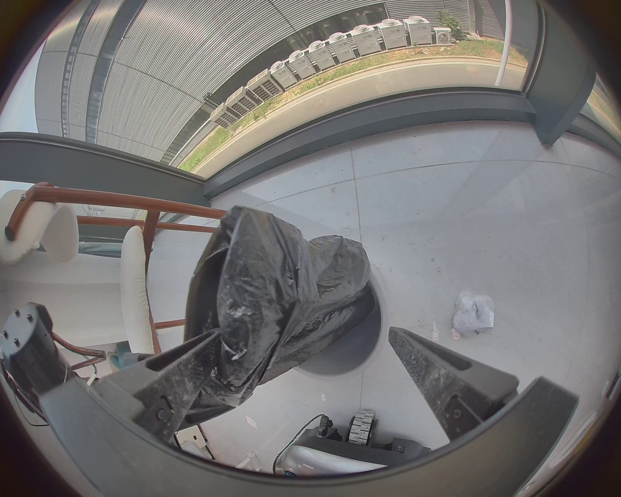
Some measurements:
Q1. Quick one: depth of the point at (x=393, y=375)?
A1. It's roughly 37.1 cm from the lens.

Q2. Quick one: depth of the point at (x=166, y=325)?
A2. It's roughly 51.4 cm from the lens.

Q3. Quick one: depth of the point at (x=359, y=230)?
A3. It's roughly 44.9 cm from the lens.

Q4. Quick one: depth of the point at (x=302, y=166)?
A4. It's roughly 54.7 cm from the lens.

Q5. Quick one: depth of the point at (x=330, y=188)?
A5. It's roughly 49.5 cm from the lens.

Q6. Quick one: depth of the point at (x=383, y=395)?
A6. It's roughly 37.5 cm from the lens.

